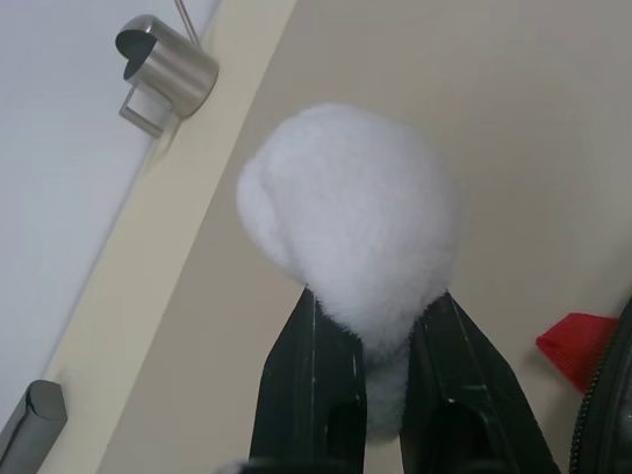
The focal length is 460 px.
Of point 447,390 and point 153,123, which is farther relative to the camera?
point 153,123

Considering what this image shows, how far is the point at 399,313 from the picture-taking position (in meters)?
0.067

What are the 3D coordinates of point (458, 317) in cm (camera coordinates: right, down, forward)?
(2.1, 1.2, 6.8)

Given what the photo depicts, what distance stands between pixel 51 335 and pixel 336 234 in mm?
665

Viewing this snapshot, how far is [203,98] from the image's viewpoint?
571 mm

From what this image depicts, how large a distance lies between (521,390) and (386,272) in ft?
0.084

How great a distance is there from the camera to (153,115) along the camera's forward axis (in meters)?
0.602

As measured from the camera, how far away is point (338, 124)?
0.079 meters

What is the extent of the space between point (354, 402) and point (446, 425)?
14 mm

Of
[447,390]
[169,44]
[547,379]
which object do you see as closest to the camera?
[447,390]

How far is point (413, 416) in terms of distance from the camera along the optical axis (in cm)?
6.7

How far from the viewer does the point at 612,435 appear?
4.62 inches

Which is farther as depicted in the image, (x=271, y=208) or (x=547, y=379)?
(x=547, y=379)

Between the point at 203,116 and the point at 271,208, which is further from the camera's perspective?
the point at 203,116

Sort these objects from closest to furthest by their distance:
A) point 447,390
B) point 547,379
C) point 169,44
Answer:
point 447,390 → point 547,379 → point 169,44

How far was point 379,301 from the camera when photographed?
6.7 cm

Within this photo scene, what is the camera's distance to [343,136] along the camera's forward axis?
76mm

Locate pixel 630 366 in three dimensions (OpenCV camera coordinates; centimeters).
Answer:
(8.7, 3.6, 12.2)

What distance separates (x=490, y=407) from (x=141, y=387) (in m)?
0.368

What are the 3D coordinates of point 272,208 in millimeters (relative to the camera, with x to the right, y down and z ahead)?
(-8, -5, 80)

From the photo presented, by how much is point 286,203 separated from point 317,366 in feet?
0.089

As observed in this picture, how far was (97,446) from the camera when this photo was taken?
0.395 m
